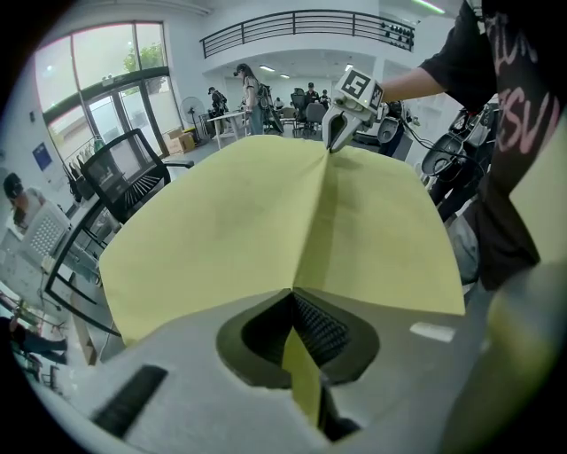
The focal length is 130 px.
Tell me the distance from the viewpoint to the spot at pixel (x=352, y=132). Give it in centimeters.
25.8 cm.
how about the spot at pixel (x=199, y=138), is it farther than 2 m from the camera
Yep.
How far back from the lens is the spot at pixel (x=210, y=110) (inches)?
115.6 in.
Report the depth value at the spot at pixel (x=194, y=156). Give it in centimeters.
254.0 cm.
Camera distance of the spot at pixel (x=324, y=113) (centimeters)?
239.4 cm.
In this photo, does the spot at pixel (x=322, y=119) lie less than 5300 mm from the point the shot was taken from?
Yep.
